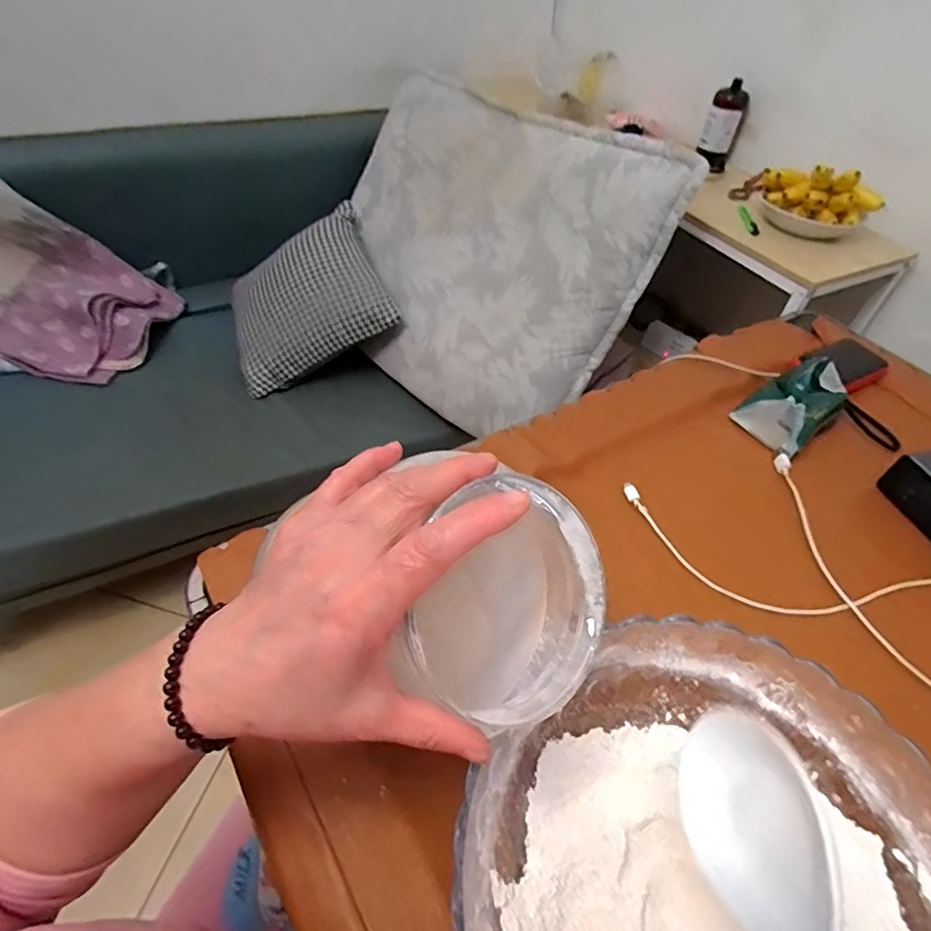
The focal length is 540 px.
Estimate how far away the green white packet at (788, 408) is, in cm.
64.3
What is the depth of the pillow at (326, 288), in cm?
122.4
